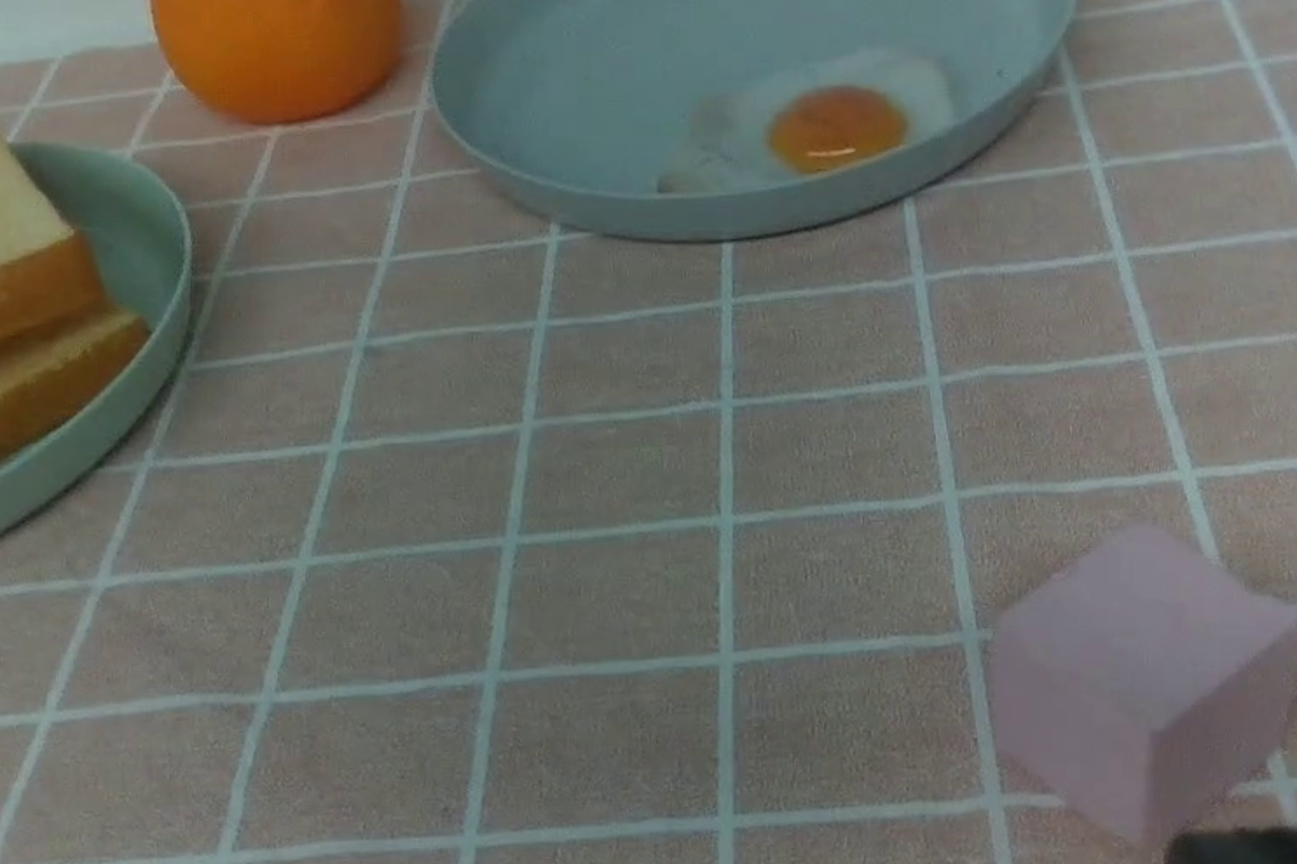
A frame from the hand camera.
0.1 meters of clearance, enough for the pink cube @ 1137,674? yes
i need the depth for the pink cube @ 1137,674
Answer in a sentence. The distance from the camera to the pink cube @ 1137,674 is 24.6 centimeters.
